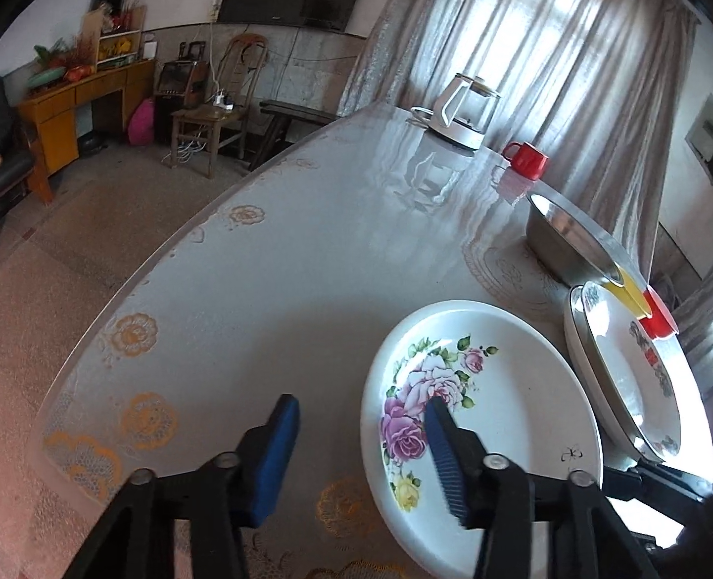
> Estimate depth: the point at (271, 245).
approx. 7.6 inches
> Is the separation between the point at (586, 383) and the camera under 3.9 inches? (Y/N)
N
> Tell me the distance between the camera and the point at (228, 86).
approx. 65.6 inches
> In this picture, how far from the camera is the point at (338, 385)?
approx. 5.5 inches
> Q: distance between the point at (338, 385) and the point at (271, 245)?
approx. 4.1 inches
